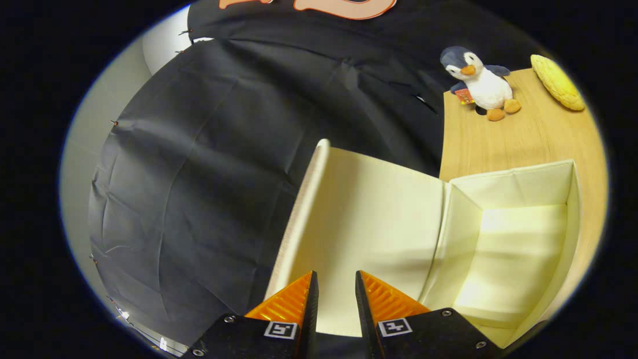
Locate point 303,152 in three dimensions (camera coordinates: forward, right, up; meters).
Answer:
(0.718, -0.061, 0.121)

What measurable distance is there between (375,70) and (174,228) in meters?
1.126

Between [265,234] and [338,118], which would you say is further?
[338,118]

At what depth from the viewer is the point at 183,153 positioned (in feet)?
2.067

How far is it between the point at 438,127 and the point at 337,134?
0.511 meters

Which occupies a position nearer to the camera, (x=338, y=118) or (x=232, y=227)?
(x=232, y=227)

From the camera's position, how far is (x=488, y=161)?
306mm

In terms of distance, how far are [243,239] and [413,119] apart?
926mm

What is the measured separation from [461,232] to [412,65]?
82.0 cm

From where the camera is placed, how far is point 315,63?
28.44 inches

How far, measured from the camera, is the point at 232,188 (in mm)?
651

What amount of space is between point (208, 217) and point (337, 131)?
0.639 m

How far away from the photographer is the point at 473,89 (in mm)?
286

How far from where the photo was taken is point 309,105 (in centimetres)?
75.6

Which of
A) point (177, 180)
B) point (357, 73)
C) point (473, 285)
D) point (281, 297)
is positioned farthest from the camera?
point (357, 73)

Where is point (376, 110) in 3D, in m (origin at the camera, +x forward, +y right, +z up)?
(0.756, 0.243, 0.353)

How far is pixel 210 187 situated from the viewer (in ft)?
2.076

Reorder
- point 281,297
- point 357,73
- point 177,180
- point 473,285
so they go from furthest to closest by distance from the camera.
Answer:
point 357,73, point 177,180, point 473,285, point 281,297

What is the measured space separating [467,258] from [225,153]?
81.1 centimetres

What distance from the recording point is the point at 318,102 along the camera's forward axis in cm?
76.7

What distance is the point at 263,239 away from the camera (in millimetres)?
639

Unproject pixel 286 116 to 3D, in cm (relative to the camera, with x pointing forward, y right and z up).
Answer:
(72.6, -13.5, 29.3)
